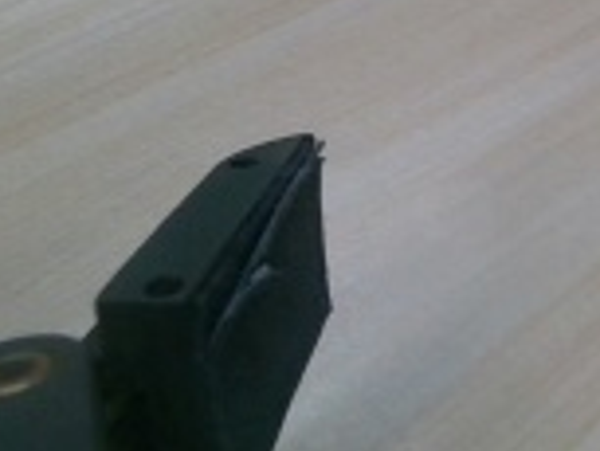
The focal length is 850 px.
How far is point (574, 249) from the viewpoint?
0.165m

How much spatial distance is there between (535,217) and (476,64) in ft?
0.128

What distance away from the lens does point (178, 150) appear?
0.565 feet

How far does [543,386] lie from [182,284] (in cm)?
9.8

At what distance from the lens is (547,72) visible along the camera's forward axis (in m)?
0.184

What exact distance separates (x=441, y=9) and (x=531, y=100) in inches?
1.20

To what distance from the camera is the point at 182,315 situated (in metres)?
0.072

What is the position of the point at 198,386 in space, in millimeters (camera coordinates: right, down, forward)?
(-8, 13, 74)

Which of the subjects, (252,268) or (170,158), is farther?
(170,158)

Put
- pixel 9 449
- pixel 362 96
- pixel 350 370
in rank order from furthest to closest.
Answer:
pixel 362 96 → pixel 350 370 → pixel 9 449

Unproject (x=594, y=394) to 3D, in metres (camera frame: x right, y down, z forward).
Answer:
(0.054, 0.031, 0.153)

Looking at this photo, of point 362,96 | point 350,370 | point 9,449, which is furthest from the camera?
point 362,96

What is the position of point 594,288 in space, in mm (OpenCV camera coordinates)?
(57, 13, 162)

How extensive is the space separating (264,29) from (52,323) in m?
0.072

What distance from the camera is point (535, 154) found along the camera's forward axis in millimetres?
175

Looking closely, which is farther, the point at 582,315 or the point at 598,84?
the point at 598,84

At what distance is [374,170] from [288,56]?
32 millimetres

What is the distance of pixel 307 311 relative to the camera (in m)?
0.098

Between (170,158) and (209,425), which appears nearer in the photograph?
(209,425)

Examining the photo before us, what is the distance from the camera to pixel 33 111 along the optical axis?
0.175 metres

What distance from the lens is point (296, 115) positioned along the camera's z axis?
17.7cm

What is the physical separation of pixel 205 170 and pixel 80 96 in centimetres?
2.9

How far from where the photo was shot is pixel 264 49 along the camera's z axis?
0.184 meters
